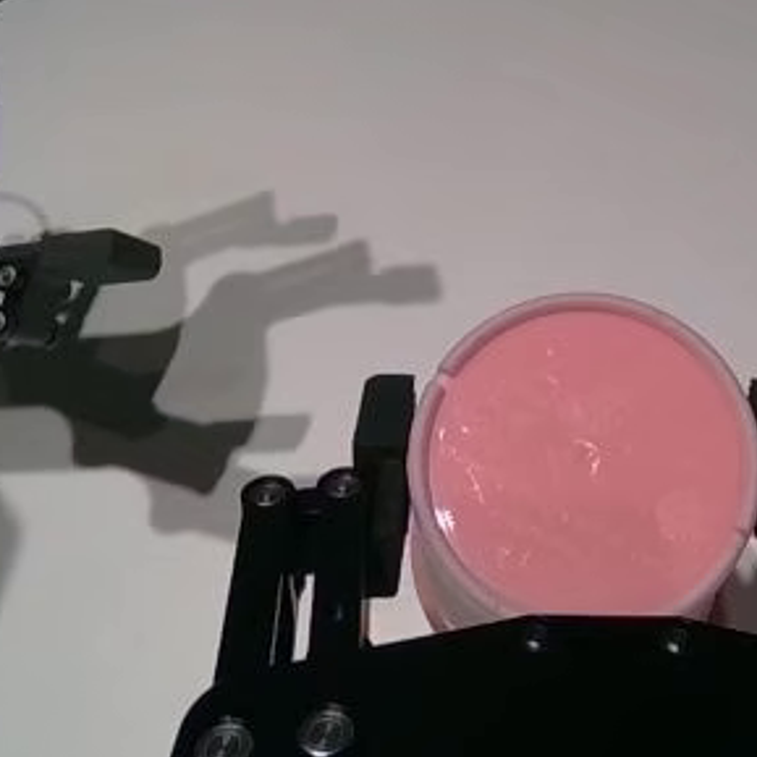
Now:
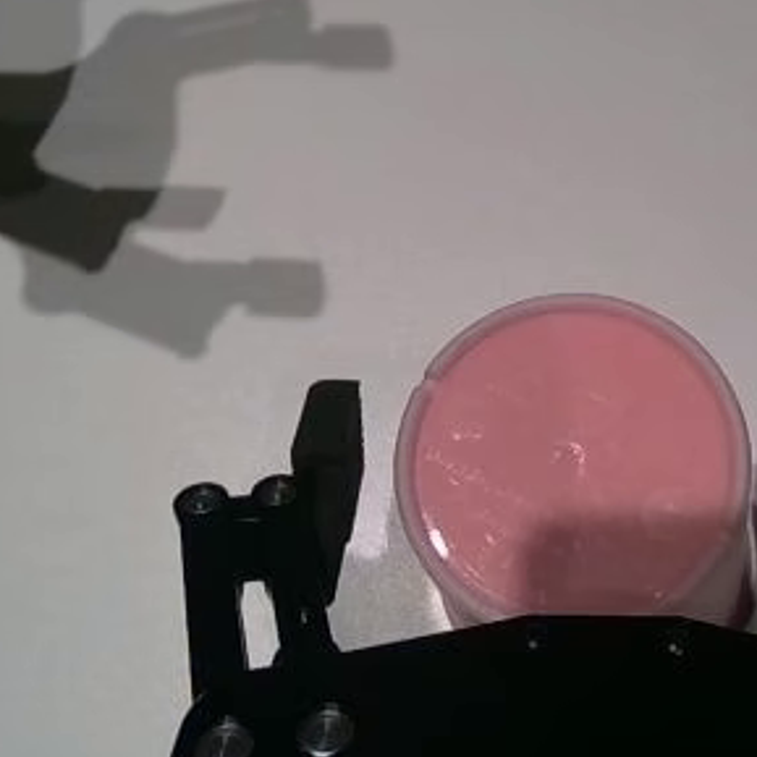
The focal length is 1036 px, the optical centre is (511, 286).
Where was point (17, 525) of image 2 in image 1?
[151, 719]
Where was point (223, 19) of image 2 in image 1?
[300, 272]
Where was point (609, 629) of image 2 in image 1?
on the gripper
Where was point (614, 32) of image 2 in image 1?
[623, 250]
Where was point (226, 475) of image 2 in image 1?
hidden
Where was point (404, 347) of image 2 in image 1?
hidden
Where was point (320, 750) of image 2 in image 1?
on the gripper
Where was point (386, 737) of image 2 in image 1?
on the gripper
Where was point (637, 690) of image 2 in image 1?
on the gripper
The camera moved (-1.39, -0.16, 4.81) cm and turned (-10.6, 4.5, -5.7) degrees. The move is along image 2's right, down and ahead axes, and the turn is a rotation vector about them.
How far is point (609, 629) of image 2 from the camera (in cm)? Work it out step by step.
Match in image 1: it moves with the camera, so can't triangulate
Depth ≈ 11.9 cm
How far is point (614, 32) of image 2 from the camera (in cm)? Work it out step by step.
Match in image 1: (623, 250)
Lens distortion: small
Corrected for the turn = (623, 250) rotated by (10.6, -4.5, 5.7) degrees = (555, 63)
Shift in x = 555 − 614 = -59 px
Pixels from centre = 555 − 511 = 44 px
Depth = (focal length × move right − pixels from centre × move ahead) / shift = (1036 × (-1.39) − 44 × 4.81) / (-59) = (-1440.04 − 211.64) / (-59) = -1651.68 / (-59) = 28.0 cm
